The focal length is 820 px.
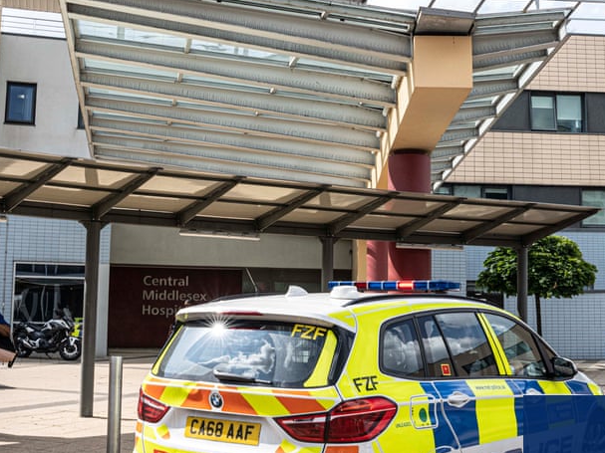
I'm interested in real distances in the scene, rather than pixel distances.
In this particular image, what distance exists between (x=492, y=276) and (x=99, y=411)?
11621 mm

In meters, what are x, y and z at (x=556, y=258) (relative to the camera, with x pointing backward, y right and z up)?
(-19.56, 6.21, -0.78)

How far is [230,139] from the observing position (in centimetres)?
1633

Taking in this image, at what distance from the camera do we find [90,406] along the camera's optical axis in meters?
10.9

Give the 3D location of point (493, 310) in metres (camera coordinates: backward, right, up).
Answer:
(-5.65, 1.34, -0.59)

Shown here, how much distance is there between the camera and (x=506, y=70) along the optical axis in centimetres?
1300

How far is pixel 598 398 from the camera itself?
603 centimetres

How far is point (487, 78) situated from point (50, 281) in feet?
52.5

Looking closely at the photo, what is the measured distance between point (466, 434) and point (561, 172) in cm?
2195

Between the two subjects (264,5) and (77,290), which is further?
(77,290)

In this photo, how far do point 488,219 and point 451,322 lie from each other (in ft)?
24.4

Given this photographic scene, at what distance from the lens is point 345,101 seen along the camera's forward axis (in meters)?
13.2

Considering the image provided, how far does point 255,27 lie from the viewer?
10661 millimetres

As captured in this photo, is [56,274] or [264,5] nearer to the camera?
[264,5]

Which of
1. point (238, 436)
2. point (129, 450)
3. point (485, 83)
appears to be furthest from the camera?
point (485, 83)

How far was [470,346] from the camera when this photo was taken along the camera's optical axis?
5111mm

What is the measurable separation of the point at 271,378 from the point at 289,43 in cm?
774

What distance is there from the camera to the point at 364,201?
10918mm

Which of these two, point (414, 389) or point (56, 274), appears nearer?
point (414, 389)

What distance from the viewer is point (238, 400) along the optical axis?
168 inches

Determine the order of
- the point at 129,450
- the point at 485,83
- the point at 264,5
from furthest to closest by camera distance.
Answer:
the point at 485,83, the point at 264,5, the point at 129,450

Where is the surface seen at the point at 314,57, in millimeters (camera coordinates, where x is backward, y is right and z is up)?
(-11239, 172, 2316)

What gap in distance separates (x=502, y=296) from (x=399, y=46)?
491 inches
